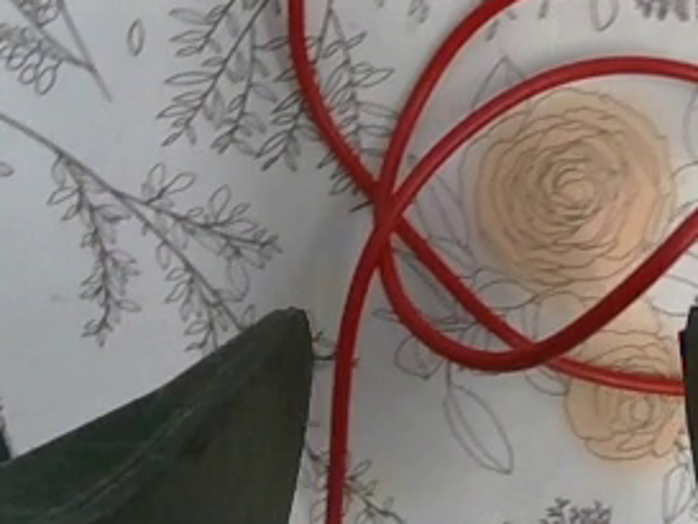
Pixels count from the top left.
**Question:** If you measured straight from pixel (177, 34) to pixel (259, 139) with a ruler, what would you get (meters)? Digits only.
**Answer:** 0.023

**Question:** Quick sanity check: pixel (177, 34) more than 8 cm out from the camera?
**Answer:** Yes.

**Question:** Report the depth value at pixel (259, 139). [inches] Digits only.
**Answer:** 7.3

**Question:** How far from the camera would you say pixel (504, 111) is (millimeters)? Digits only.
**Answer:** 182

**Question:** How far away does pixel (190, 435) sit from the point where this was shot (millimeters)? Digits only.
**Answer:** 99

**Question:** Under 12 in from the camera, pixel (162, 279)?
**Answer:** Yes.

